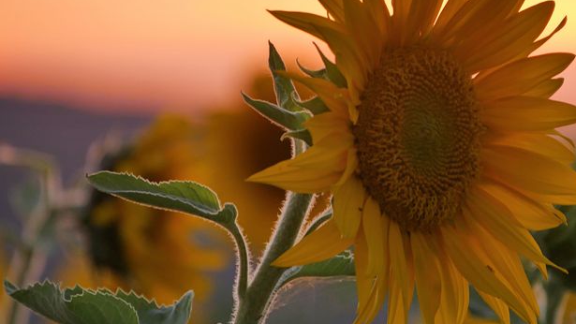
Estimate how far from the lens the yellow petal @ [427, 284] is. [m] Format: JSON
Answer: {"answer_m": 0.973}
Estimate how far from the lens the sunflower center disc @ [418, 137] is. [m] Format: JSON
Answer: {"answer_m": 0.980}
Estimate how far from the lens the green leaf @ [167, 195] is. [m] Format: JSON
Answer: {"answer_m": 0.901}
